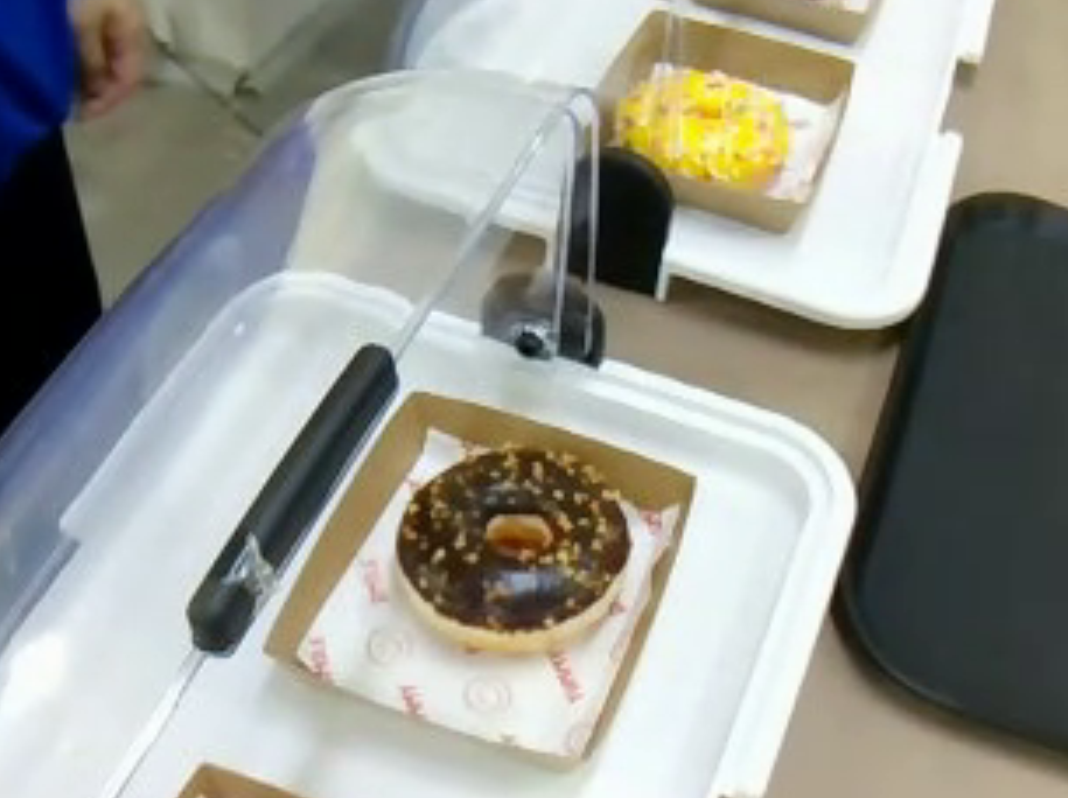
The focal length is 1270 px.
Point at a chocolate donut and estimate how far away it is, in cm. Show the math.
Position in the image: (516, 537)
Opposite edges: (397, 549), (628, 549)
Apparent size = 628 - 397 = 231 px
Actual size: about 9.2 cm
Distance = focal length * actual size / apparent size = 1270 * 9.2 / 231 = 50.6 cm
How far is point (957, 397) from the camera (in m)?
0.59
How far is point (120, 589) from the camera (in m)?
0.52
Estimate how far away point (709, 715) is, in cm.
48.4
